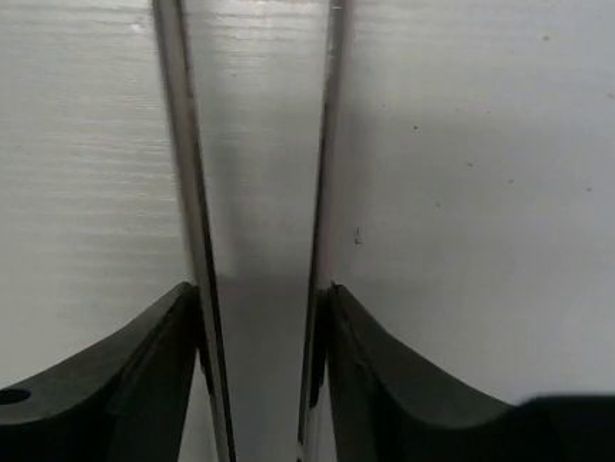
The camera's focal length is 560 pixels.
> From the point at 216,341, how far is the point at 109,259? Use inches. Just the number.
1.5
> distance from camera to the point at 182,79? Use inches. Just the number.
5.6
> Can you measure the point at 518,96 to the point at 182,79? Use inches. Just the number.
3.4
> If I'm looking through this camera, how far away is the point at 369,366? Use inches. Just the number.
3.6
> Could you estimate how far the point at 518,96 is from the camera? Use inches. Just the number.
5.8
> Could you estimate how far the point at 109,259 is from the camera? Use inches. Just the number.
6.1
